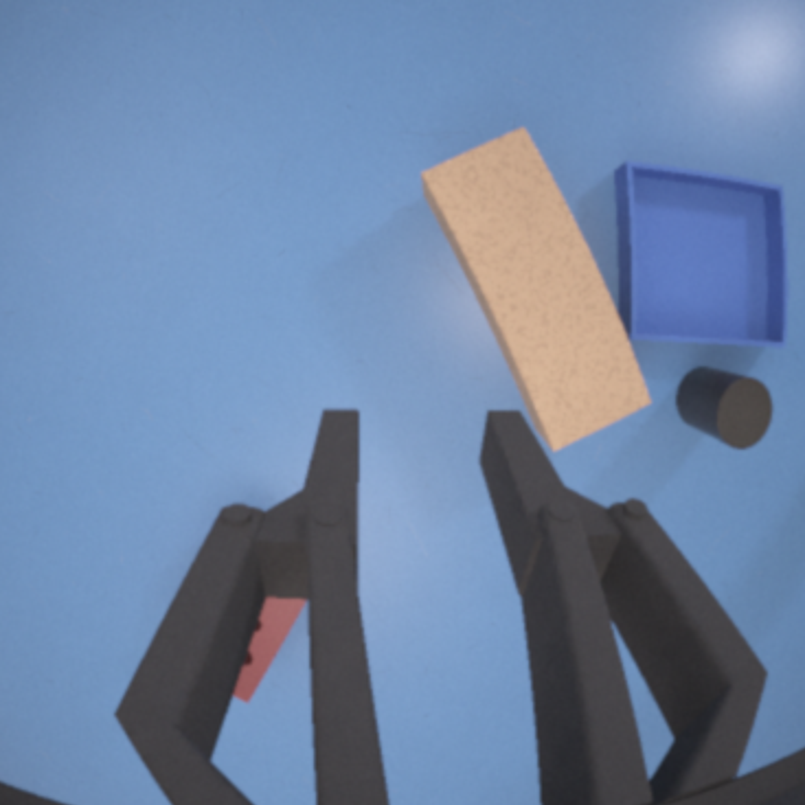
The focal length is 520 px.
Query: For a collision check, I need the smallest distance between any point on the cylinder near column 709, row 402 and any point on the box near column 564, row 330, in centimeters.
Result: 4
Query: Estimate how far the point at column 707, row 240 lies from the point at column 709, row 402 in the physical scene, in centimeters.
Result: 9
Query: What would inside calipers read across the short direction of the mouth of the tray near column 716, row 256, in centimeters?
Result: 8
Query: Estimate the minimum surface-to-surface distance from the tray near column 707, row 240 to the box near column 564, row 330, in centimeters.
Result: 1
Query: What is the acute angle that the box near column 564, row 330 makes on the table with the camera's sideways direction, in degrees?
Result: 64
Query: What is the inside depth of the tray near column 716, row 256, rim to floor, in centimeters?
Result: 2
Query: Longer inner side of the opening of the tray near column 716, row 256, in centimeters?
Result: 10
